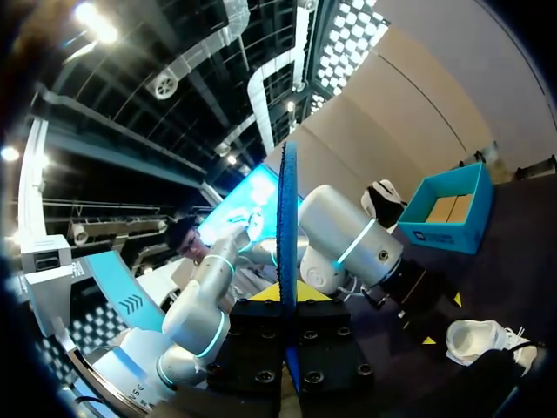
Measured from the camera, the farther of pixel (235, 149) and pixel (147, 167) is pixel (235, 149).
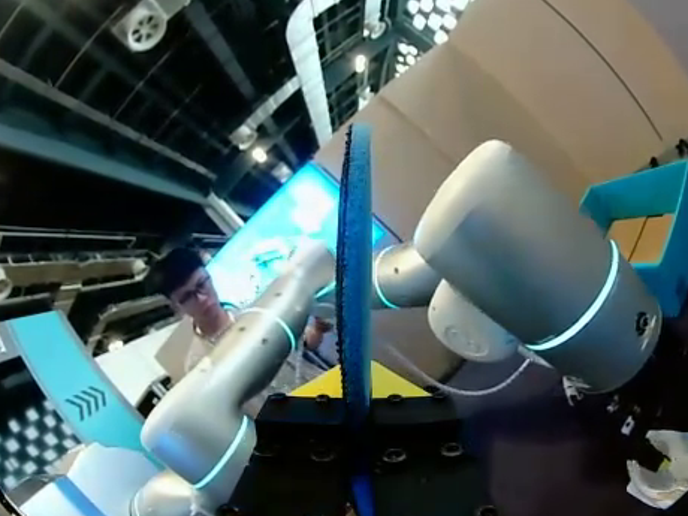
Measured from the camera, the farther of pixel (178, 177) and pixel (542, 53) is pixel (178, 177).
